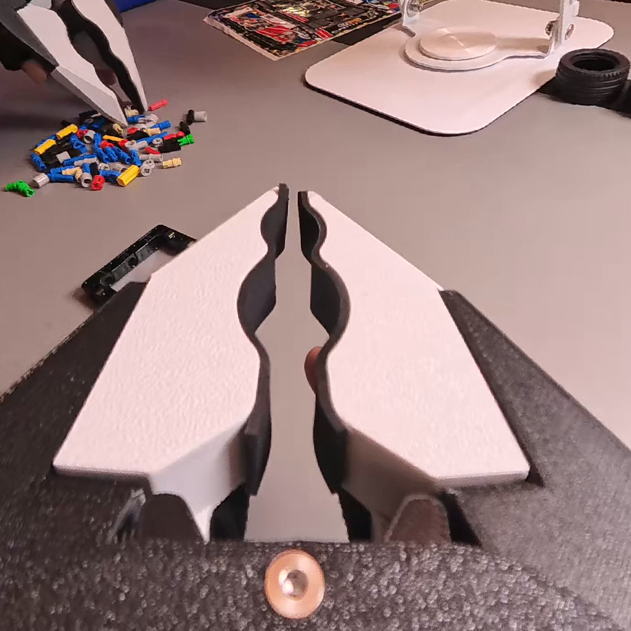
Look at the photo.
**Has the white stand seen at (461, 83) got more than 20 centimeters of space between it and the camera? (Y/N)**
Y

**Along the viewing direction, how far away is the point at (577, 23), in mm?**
~398 millimeters

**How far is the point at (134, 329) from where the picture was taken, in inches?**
~3.4 inches

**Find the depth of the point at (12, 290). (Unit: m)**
~0.265 meters

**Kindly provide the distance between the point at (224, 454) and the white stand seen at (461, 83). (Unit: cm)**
~36.4 centimeters

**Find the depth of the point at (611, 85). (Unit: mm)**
~309 millimeters

